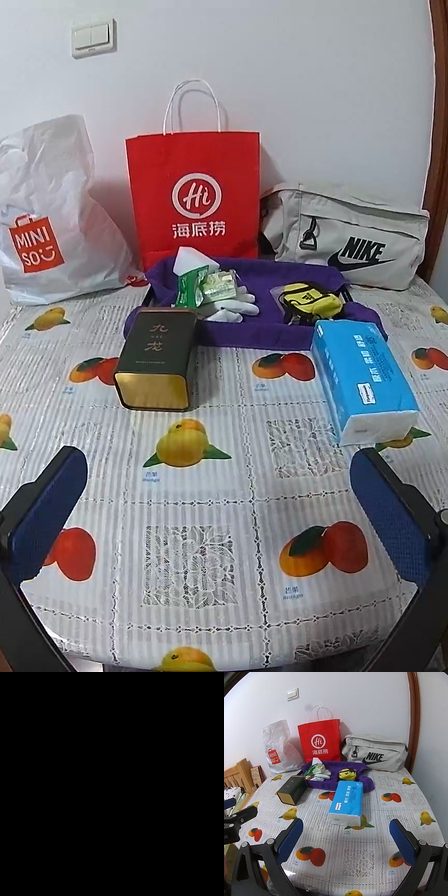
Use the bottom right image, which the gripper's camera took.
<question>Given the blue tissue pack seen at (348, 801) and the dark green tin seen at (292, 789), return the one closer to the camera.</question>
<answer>The blue tissue pack sits closer.</answer>
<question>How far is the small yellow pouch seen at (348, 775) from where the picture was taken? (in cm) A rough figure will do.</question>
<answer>Estimated at 43 cm.</answer>
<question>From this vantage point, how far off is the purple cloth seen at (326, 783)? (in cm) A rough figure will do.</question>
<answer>About 44 cm.</answer>
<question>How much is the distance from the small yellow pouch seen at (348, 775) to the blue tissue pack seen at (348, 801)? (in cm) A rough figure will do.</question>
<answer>Close to 15 cm.</answer>
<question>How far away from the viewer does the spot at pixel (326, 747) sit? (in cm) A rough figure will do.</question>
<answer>58 cm.</answer>
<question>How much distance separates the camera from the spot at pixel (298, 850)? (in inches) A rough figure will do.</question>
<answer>I'd estimate 10 in.</answer>
